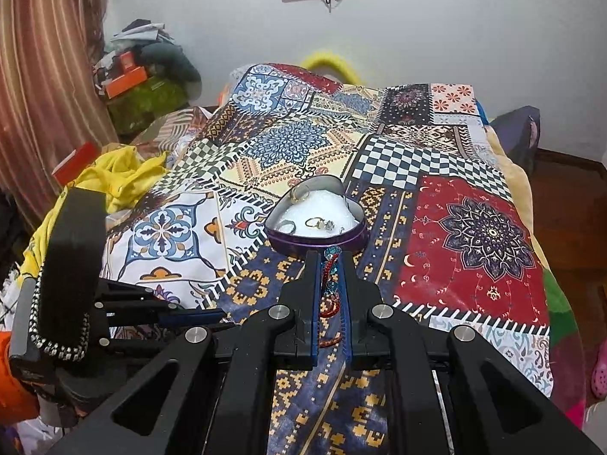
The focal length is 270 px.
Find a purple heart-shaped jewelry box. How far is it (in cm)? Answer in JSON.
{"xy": [352, 241], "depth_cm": 24.2}
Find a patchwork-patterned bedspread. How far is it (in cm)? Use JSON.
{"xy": [450, 254], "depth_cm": 22.9}
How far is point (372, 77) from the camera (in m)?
1.348
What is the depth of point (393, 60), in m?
1.253
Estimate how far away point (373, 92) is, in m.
0.773
